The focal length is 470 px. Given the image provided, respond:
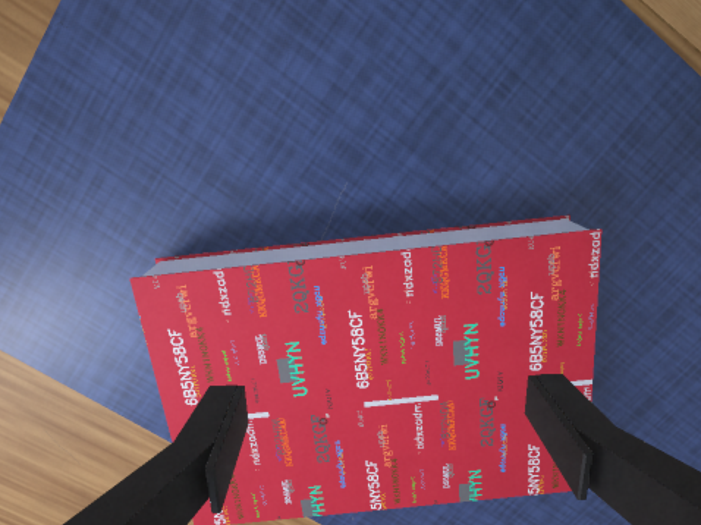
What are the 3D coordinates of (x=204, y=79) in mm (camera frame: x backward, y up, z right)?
(-199, 77, -61)

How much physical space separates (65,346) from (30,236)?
5.7 centimetres

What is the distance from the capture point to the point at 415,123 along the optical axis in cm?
20.6

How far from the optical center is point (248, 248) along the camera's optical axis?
0.726 feet

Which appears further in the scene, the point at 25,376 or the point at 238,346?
the point at 25,376

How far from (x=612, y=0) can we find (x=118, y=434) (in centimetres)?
31.1

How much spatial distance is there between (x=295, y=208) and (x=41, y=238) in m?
0.118

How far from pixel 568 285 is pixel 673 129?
86 millimetres

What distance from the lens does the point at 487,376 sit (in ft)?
0.694

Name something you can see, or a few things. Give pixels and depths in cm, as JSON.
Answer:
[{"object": "book", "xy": [377, 361], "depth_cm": 20.8}]

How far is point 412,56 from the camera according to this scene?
198 mm

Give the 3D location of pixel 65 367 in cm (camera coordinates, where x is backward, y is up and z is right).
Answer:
(-23.8, -5.3, -14.4)

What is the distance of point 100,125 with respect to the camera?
204mm

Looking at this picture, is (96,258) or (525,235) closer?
(525,235)

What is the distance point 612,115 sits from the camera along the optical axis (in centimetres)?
20.6

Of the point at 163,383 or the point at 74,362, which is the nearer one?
the point at 163,383

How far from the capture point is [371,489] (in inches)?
9.02

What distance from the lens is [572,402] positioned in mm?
125
